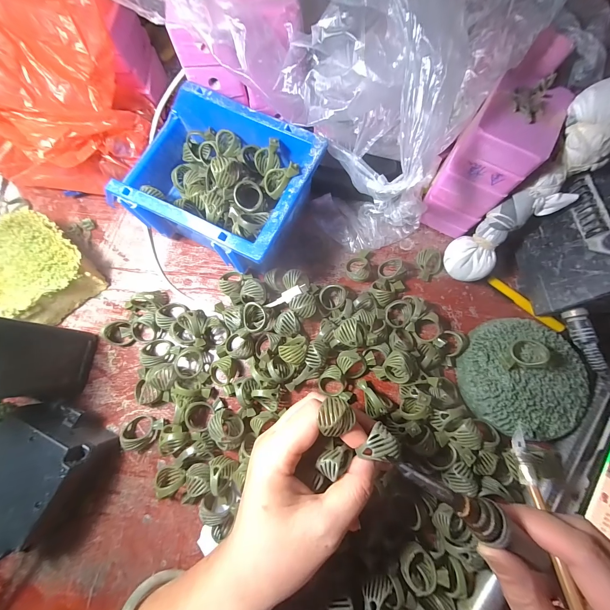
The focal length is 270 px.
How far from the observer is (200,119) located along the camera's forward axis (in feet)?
0.853

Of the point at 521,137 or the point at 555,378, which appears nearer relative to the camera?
the point at 521,137

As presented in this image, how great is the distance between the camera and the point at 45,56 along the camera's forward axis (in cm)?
22.0

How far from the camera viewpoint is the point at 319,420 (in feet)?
0.541

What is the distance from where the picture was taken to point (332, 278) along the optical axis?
280mm

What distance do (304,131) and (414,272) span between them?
0.170 m

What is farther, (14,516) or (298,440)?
(14,516)

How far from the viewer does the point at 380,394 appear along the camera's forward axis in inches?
9.96

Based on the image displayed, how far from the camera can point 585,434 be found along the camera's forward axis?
9.23 inches

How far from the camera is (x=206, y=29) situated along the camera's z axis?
0.189 m

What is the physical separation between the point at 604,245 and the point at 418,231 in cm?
14.1

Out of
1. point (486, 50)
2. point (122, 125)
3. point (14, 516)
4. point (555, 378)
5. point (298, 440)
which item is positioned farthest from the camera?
point (122, 125)

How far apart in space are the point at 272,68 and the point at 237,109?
4.2 centimetres

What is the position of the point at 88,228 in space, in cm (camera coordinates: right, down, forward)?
(-23.6, -8.4, 29.2)

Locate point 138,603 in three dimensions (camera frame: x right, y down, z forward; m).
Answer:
(-0.114, 0.205, 0.184)

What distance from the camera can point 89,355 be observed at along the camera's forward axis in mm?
255

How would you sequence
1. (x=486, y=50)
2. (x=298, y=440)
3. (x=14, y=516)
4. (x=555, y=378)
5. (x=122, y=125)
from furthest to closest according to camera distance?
(x=122, y=125)
(x=555, y=378)
(x=486, y=50)
(x=14, y=516)
(x=298, y=440)

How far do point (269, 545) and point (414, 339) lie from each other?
19.9 centimetres

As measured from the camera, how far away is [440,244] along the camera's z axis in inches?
11.37

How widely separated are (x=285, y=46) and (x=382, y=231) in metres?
0.175

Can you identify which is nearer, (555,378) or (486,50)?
(486,50)

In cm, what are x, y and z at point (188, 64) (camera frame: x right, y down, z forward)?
(-10.0, -20.5, 22.9)

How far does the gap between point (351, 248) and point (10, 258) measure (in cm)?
31.4
